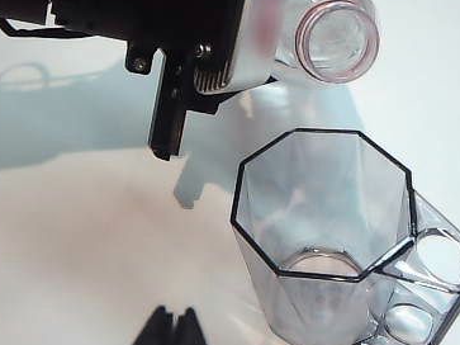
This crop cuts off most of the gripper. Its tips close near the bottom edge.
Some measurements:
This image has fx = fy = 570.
side shift to align with the mug at pixel x=338, y=250 (metres; use signs: + is left)	-0.069
the bottle L/R of the fingertips	right
